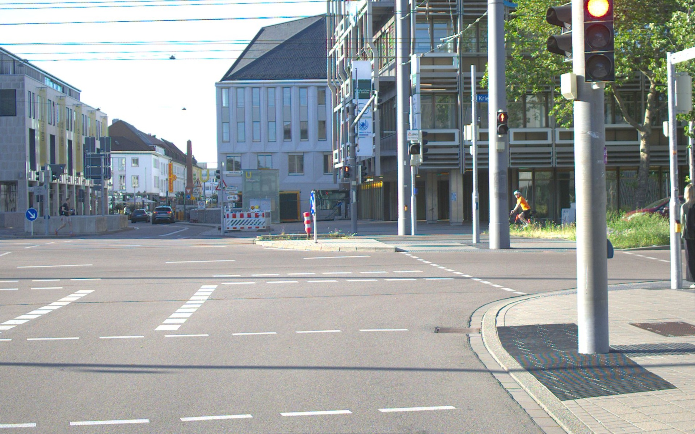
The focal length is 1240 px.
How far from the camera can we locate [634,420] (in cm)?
816

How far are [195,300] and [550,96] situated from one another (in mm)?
52178

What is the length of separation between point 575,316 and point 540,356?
3.35 m

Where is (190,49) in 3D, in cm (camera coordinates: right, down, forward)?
(-462, -482, 3695)

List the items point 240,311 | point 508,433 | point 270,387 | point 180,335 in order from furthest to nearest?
1. point 240,311
2. point 180,335
3. point 270,387
4. point 508,433

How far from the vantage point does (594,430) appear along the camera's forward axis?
7.98m

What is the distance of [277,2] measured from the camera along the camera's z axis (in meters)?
34.3

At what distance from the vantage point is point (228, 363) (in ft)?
36.1

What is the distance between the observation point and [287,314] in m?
15.4

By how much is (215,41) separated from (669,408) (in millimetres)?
26962

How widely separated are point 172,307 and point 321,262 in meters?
9.31

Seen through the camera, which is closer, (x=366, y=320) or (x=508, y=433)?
(x=508, y=433)

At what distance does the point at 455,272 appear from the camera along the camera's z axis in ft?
75.8

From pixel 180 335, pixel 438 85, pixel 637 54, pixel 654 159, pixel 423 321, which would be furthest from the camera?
pixel 438 85

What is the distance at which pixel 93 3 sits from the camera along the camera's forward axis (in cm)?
3373

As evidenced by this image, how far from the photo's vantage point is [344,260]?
25.9 m

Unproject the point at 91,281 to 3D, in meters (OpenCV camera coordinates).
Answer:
(-4.39, 1.18, 21.44)

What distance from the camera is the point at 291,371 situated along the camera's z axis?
34.5 ft

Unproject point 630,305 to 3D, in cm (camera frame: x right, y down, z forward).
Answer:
(372, 120, 1618)

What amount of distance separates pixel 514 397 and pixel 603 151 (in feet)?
196

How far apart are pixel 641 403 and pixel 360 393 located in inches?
81.4

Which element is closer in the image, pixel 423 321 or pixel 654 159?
pixel 423 321
